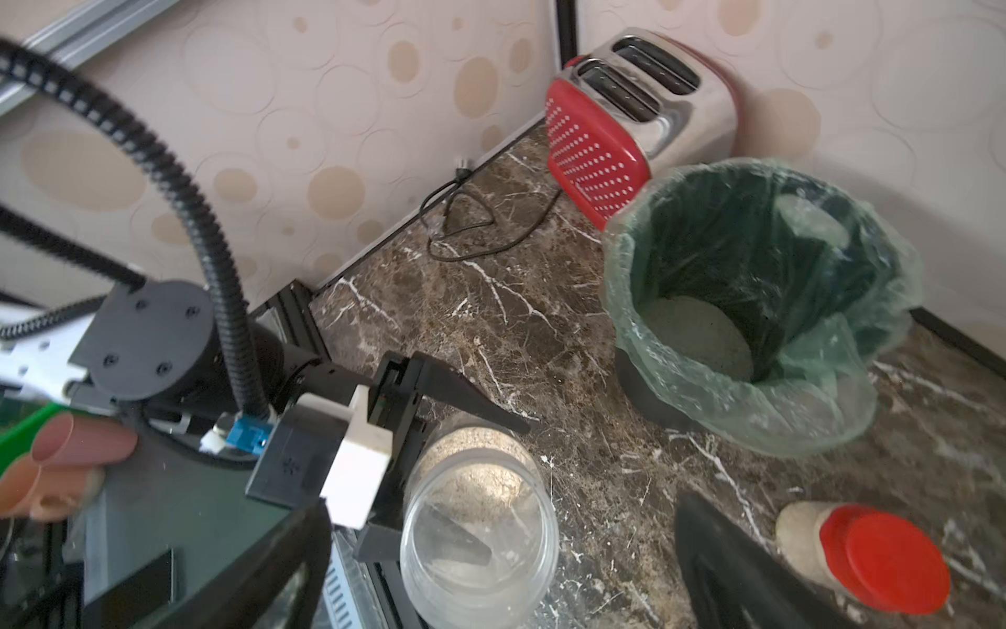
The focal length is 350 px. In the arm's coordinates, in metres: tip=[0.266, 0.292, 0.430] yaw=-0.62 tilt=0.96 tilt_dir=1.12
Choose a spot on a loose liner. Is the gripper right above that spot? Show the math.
Loose liner: pixel (817, 413)
Spot straight below the gripper: (538, 512)
Gap right in the picture ≈ 0.168 m
Gap up in the picture ≈ 0.054 m
Picture right, in the arm's axes = (cos(yaw), sin(yaw)) = (cos(-0.62), sin(-0.62)) = (0.814, -0.581)
Picture up, in the arm's axes = (-sin(yaw), cos(yaw)) = (0.581, 0.814)
Move = gap right · picture right + gap up · picture up = 0.168 · (0.814, -0.581) + 0.054 · (0.581, 0.814) = (0.168, -0.054) m
Target = tip + move = (0.266, 0.292) + (0.168, -0.054) = (0.434, 0.238) m
Length of the move = √(0.168² + (-0.054)²) = 0.176 m
Lined up (within 0.02 m)? 0.176 ≥ 0.02, so no
